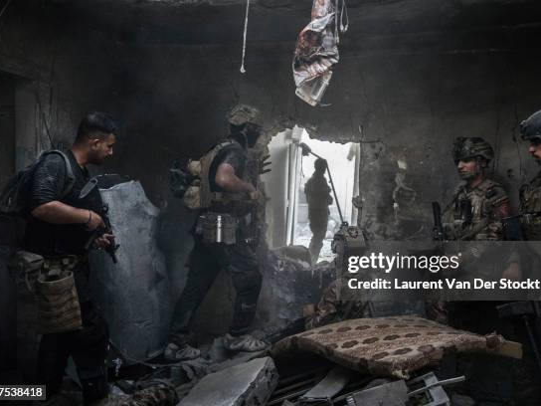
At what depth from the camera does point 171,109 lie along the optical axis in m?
6.50

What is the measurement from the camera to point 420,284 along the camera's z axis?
18.8ft

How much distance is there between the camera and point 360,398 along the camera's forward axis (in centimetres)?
305

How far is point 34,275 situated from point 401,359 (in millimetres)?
2605

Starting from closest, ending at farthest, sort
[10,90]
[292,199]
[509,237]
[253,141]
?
[509,237] < [10,90] < [253,141] < [292,199]

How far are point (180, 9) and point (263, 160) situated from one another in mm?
1978

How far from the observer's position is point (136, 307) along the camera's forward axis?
513 cm

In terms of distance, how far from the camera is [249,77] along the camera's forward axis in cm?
642

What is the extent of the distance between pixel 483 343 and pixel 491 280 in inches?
49.1

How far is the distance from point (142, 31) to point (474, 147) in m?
3.96

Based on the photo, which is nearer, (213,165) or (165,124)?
(213,165)

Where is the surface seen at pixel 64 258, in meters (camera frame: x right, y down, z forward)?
(-1.53, 0.41, 3.75)

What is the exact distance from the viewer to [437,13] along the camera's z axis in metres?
4.97

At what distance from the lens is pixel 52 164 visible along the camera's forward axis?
142 inches

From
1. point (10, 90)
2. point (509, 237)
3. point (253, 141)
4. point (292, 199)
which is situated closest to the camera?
point (509, 237)

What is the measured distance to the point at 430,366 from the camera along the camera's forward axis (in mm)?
3244

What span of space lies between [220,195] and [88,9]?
7.74 ft

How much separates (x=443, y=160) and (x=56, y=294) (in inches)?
172

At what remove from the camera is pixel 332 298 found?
4972 mm

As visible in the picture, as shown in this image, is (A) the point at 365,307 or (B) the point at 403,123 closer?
(A) the point at 365,307

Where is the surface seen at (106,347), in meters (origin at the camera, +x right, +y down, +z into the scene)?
(-1.28, 1.14, 3.96)

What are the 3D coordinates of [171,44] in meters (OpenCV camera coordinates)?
(-1.24, -1.99, 6.31)

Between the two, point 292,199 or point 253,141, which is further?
point 292,199
